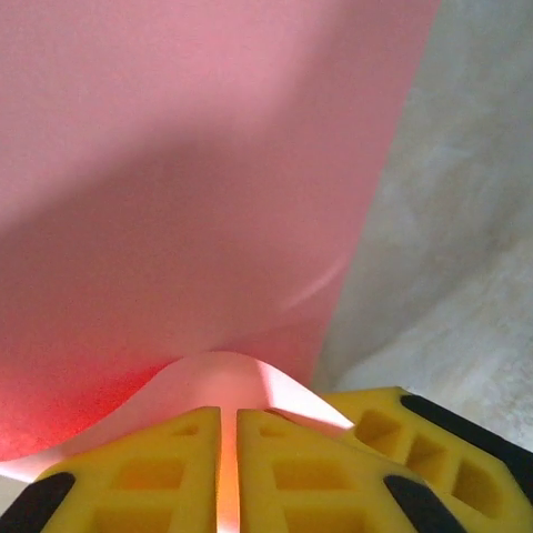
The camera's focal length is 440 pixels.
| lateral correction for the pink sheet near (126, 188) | left |
